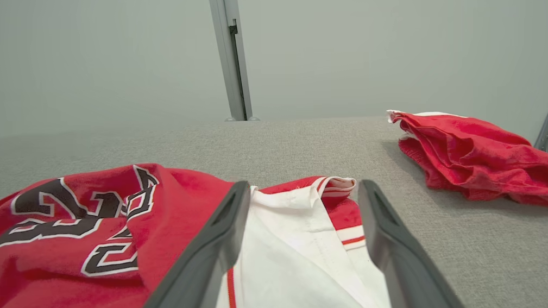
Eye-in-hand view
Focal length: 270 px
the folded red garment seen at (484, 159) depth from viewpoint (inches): 8.6
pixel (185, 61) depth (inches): 30.4
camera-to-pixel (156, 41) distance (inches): 29.5
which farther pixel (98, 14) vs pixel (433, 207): pixel (98, 14)
